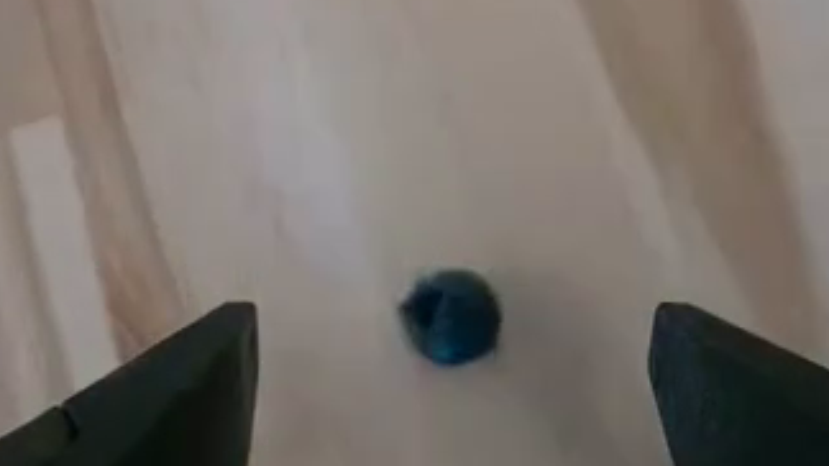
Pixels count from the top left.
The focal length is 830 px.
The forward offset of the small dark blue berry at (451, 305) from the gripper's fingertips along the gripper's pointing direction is 2.7 cm.
